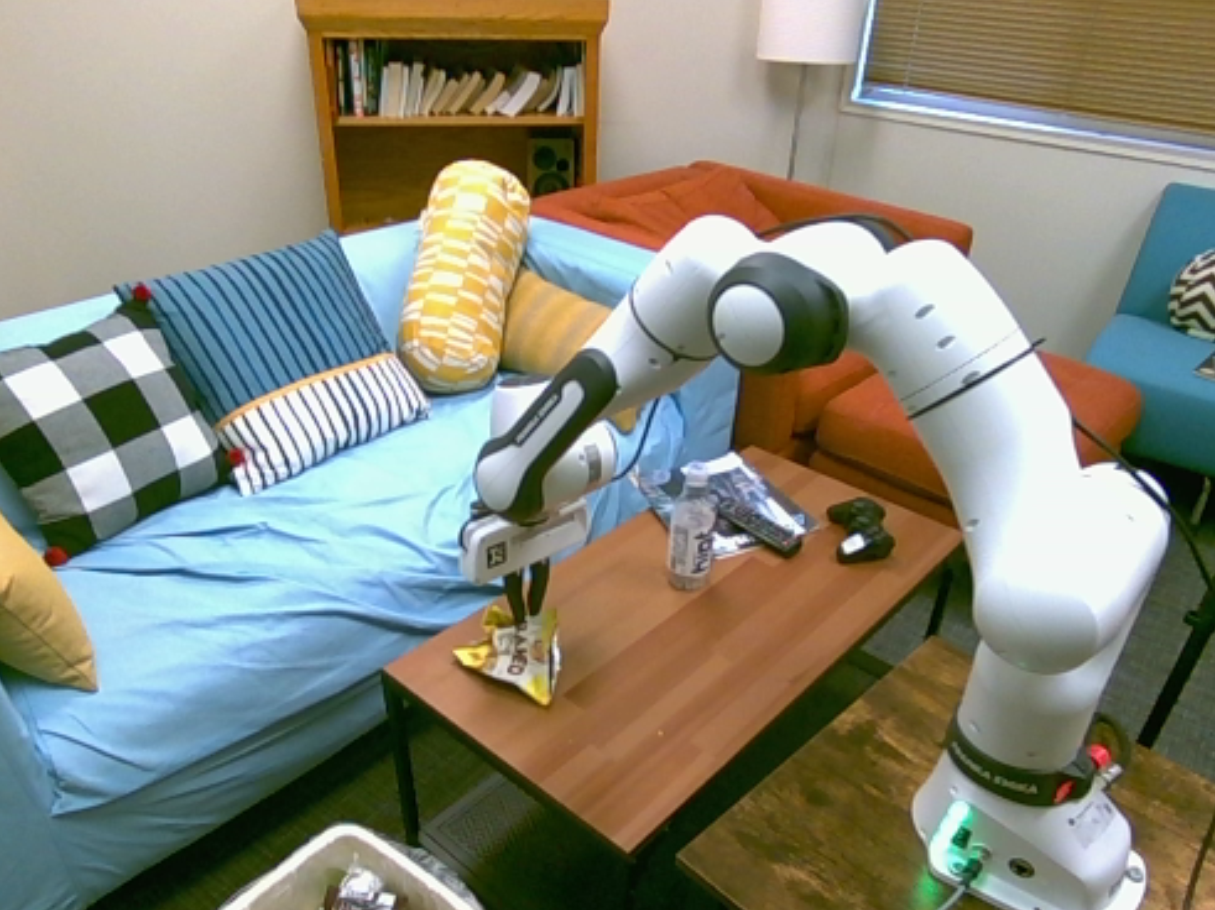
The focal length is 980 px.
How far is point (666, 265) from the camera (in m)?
0.93
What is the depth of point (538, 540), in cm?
130.0
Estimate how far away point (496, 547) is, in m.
1.26
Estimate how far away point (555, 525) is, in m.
1.32
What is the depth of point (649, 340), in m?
0.96
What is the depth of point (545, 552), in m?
1.32
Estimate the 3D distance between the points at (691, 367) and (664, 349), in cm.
3.8
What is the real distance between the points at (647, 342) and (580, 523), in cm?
41.7
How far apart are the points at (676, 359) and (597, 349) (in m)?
0.08
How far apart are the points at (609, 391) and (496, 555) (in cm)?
34.6
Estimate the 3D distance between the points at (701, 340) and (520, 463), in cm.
24.6
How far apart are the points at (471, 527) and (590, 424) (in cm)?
27.9
